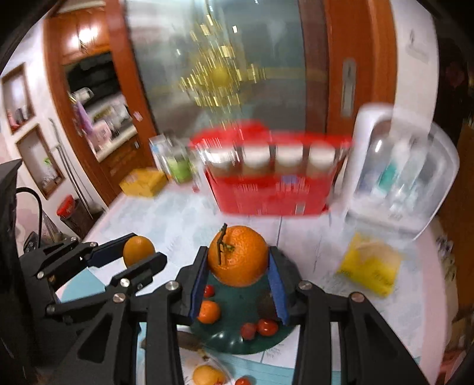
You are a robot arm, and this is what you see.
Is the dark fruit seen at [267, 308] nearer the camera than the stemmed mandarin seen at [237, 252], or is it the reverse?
the stemmed mandarin

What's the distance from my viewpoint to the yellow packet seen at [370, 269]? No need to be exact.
0.26 m

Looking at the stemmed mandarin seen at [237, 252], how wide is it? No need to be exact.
0.04 m

